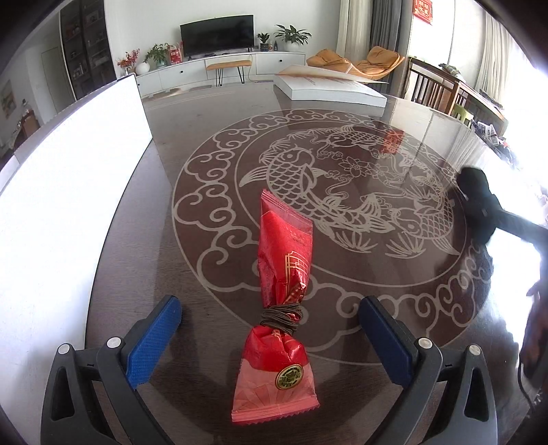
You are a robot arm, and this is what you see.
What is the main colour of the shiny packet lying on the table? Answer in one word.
Red
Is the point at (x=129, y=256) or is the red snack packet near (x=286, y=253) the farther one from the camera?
The point at (x=129, y=256).
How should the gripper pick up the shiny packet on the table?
Gently, around its narrow middle.
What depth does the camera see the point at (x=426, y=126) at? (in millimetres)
303 mm.
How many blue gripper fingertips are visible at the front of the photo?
There are two blue gripper fingertips.
